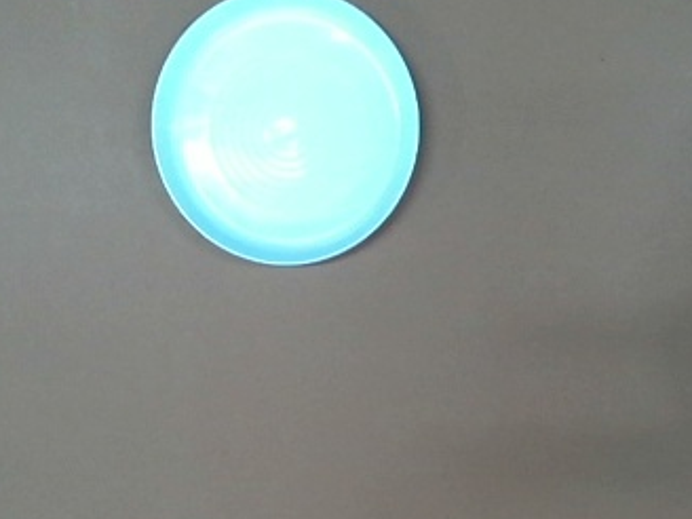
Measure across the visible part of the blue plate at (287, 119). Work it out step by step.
Actual span ≈ 18.4 cm
Opposite edges: (152, 125), (418, 125)
Apparent span = 418 − 152 = 266 px
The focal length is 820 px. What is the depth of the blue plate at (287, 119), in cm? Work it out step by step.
Distance from the camera = focal length × actual span ÷ apparent span = 820 × 18.4 ÷ 266 = 56.7 cm
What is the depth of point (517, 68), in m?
0.563
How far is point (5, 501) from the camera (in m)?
0.636
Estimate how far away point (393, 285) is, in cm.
59.4
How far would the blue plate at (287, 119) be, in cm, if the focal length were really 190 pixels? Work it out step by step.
Distance from the camera = focal length × actual span ÷ apparent span = 190 × 18.4 ÷ 266 = 13.1 cm
